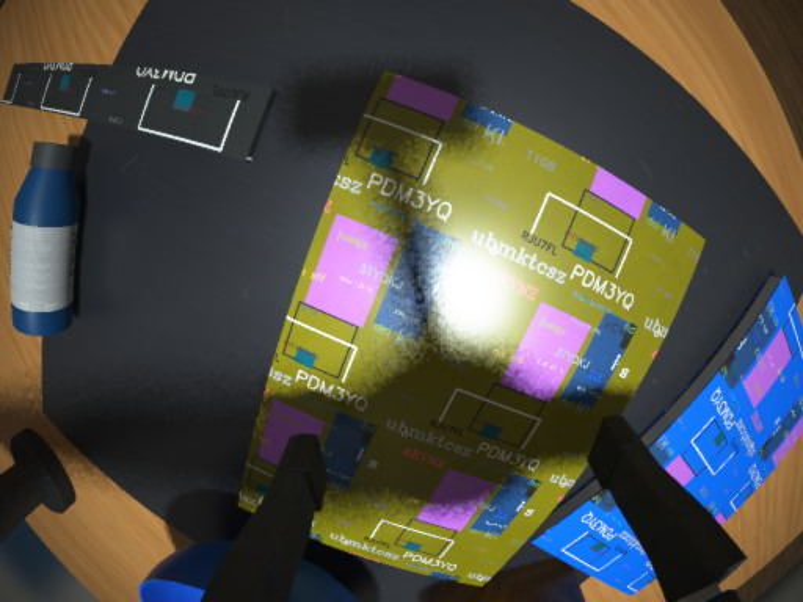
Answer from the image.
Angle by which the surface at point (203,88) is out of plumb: 90 deg
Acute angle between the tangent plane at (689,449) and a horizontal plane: 0 deg
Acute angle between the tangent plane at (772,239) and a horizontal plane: 0 deg
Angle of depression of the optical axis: 77 deg
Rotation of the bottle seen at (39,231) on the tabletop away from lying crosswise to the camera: 73 deg
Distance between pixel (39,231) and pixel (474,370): 22.7 centimeters
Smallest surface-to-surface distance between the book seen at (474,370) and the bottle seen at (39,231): 13.7 centimeters
